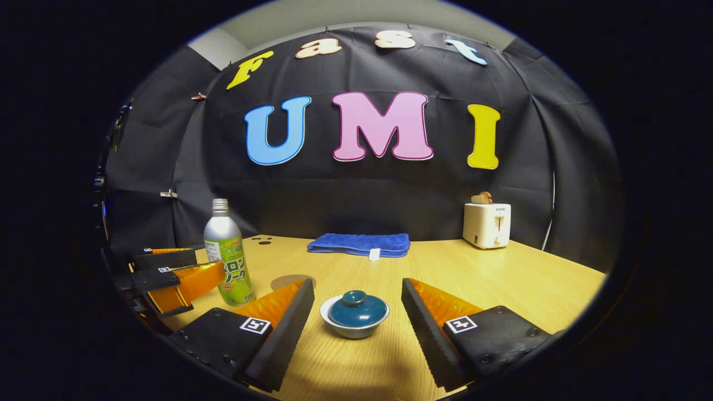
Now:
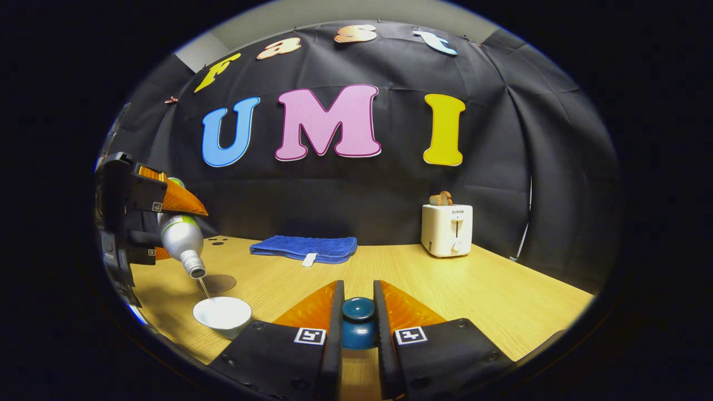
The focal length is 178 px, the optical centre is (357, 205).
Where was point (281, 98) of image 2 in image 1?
[335, 99]
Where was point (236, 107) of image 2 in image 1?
[285, 105]
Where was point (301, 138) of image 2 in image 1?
[359, 140]
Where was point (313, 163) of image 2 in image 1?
[370, 164]
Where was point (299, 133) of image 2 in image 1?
[357, 135]
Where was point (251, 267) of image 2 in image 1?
[320, 265]
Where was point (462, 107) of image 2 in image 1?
[498, 116]
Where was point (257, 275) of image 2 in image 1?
[332, 272]
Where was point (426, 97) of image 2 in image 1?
[469, 107]
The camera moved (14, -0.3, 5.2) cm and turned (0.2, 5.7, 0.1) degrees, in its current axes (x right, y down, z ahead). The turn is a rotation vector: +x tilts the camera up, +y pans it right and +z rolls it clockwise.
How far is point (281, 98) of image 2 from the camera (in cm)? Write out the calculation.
Same point in image 1: (335, 99)
Lens distortion: too large to triangulate
Depth by eye ~ 51.4 cm
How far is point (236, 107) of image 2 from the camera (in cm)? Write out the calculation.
Same point in image 1: (285, 105)
Lens distortion: too large to triangulate
Depth by eye ~ 50.4 cm
